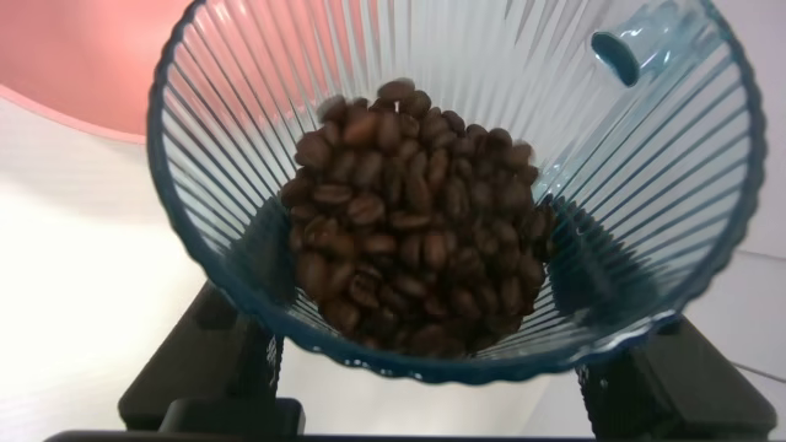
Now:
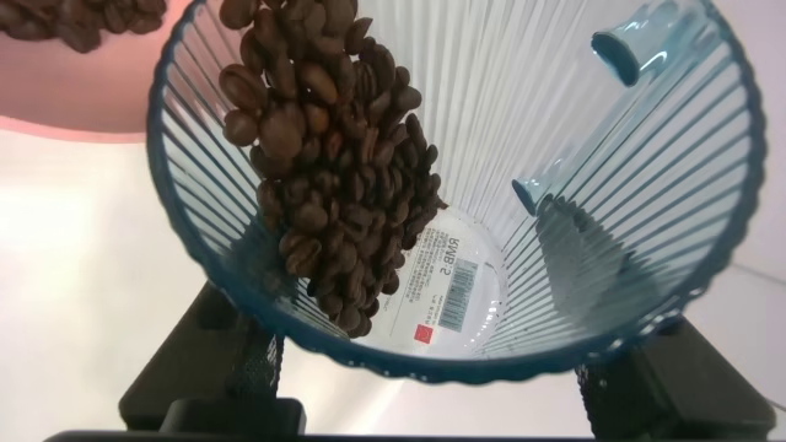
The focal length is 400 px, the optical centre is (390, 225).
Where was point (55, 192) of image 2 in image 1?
[162, 237]
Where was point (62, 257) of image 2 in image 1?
[165, 294]
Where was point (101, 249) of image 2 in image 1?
[195, 290]
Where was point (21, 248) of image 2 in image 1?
[137, 285]
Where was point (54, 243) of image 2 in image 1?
[160, 282]
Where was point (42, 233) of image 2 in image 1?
[151, 273]
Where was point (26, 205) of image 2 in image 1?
[141, 248]
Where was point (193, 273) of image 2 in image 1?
hidden
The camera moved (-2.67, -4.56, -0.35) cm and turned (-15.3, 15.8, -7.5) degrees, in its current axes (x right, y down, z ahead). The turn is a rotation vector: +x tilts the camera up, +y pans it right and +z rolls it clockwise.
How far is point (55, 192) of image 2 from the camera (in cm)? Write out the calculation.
In image 1: (162, 237)
Lens distortion: small
Without the rotation = (162, 237) rotated by (15.3, -15.8, 7.5) degrees = (-24, 69)
Shift in y = 69 − 192 = -123 px
Pixels from centre = 69 − 225 = -156 px
Depth = (focal length × move down − pixels from centre × move ahead) / shift = (400 × (-4.56) − (-156) × (-0.35)) / (-123) = (-1824 − 54.6) / (-123) = -1878.6 / (-123) = 15.3 cm
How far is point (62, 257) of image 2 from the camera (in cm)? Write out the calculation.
In image 1: (165, 294)
Lens distortion: small
Without the rotation = (165, 294) rotated by (15.3, -15.8, 7.5) degrees = (-14, 144)
Shift in y = 144 − 257 = -113 px
Pixels from centre = 144 − 225 = -81 px
Depth = (focal length × move down − pixels from centre × move ahead) / shift = (400 × (-4.56) − (-81) × (-0.35)) / (-113) = (-1824 − 28.35) / (-113) = -1852.35 / (-113) = 16.4 cm
